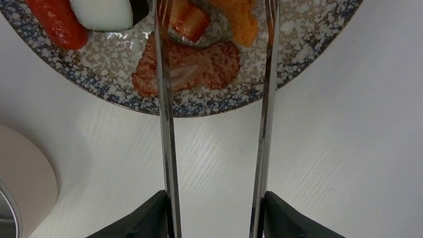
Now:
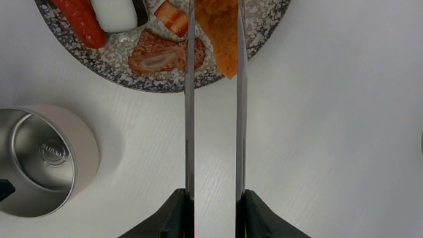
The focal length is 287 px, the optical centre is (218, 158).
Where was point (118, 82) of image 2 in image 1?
[105, 97]
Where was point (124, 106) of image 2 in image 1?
[114, 123]
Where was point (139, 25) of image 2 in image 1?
[135, 21]
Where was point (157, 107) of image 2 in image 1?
[157, 127]
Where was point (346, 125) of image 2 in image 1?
[397, 166]
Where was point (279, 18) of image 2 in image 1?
[340, 27]
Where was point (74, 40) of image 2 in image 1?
[40, 33]
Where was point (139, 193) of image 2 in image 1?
hidden
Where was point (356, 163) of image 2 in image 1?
[398, 208]
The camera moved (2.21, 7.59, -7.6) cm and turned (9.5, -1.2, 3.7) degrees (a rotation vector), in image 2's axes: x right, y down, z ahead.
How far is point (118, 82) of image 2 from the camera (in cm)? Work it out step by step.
Same point in image 1: (105, 97)
Lens distortion: small
Without the rotation = (105, 97) rotated by (-9.5, 1.2, -3.7) degrees = (112, 153)
Parallax in y = 153 - 82 = 71 px
Pixels from centre = 153 - 158 = -5 px
Depth = (focal length * move down - pixels from centre * move ahead) / parallax = (287 * 7.59 - (-5) * (-7.6)) / 71 = (2178.33 - 38) / 71 = 2140.33 / 71 = 30.1 cm
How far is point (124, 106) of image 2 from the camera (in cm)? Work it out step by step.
Same point in image 1: (114, 123)
Lens distortion: small
Without the rotation = (114, 123) rotated by (-9.5, 1.2, -3.7) degrees = (121, 177)
Parallax in y = 177 - 106 = 71 px
Pixels from centre = 177 - 158 = 19 px
Depth = (focal length * move down - pixels from centre * move ahead) / parallax = (287 * 7.59 - 19 * (-7.6)) / 71 = (2178.33 - (-144.4)) / 71 = 2322.73 / 71 = 32.7 cm
